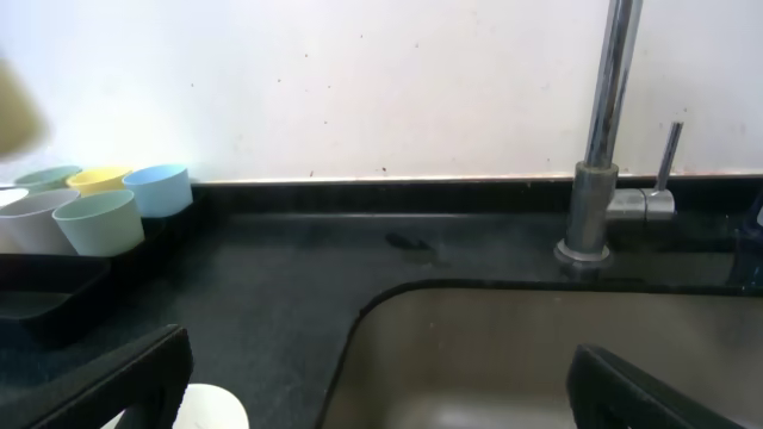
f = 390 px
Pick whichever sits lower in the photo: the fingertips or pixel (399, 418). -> pixel (399, 418)
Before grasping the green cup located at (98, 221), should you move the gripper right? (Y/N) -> N
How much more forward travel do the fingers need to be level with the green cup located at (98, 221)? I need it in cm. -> roughly 27 cm
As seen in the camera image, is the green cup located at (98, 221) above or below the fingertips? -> above
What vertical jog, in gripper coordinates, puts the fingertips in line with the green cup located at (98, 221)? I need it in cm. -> 11 cm down
